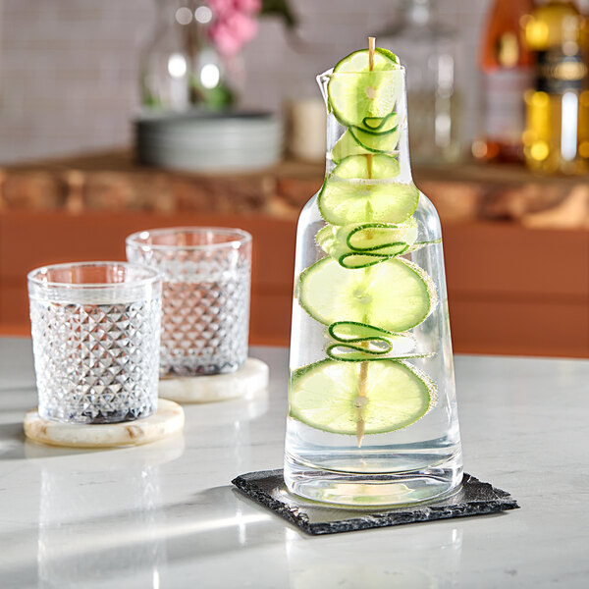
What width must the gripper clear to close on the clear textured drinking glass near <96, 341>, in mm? 75 mm
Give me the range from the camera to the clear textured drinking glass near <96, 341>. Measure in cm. 105.1 cm
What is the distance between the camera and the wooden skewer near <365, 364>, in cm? 92.5 cm
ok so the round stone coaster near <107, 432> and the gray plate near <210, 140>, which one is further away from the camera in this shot the gray plate
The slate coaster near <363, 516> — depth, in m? 0.918 m
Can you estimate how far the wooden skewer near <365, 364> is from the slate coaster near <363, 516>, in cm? 7.8 cm
